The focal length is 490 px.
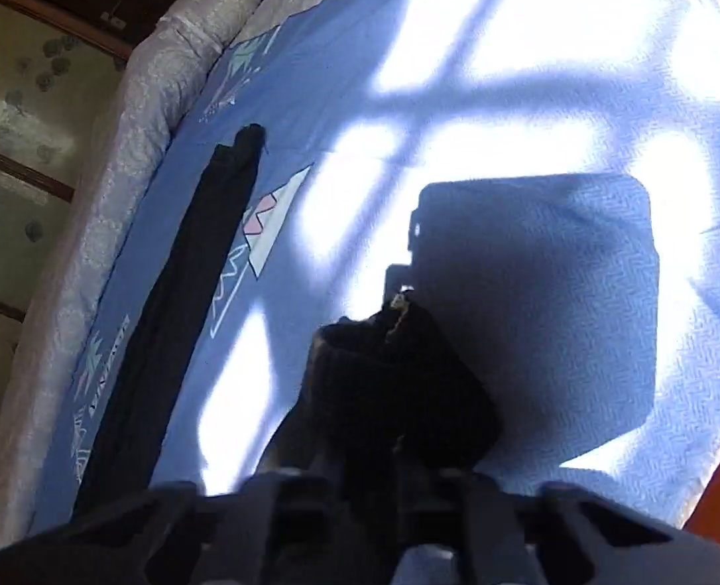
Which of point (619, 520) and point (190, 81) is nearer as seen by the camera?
point (619, 520)

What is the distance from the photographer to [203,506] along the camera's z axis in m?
0.078

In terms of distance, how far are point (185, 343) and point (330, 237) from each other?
0.179 m

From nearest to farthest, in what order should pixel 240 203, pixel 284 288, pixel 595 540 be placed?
pixel 595 540, pixel 284 288, pixel 240 203

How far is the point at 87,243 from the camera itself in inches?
29.95

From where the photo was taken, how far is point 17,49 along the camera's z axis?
1447 mm

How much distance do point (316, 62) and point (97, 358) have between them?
55.7 centimetres

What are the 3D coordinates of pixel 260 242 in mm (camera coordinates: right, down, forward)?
(-64, -33, 312)

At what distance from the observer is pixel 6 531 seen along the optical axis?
0.808m

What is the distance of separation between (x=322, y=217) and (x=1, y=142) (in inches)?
79.34

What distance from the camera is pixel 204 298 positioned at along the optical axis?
36.3cm

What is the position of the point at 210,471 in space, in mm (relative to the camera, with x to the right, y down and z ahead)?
(-84, 98, 251)

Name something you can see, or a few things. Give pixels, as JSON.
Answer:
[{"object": "pants", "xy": [390, 386]}]

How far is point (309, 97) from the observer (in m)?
0.351

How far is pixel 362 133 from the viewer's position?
0.264 meters

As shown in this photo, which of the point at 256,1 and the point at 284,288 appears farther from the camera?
the point at 256,1

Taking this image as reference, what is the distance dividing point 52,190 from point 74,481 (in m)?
1.611

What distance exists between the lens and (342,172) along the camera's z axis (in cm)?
26.4
